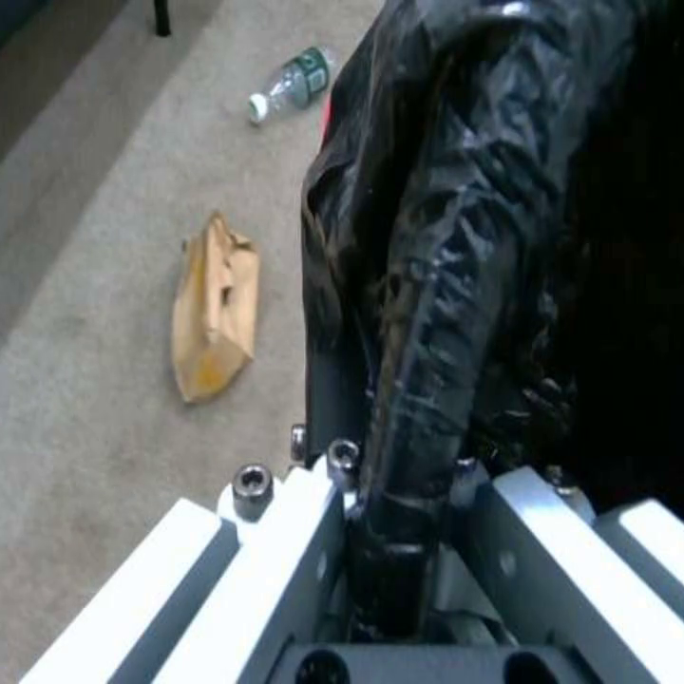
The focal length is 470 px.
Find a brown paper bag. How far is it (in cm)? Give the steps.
Position in the image: (215, 308)
Opposite edges: (173, 305), (256, 312)
Size in pixels = √((256 − 173)² + (312 − 305)²) = 83 px
Actual size ≈ 10.0 cm
Depth = focal length × actual size ÷ size in pixels = 470 × 10.0 ÷ 83 = 56.6 cm
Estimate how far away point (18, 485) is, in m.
0.473
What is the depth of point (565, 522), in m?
0.079
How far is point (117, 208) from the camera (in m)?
0.651
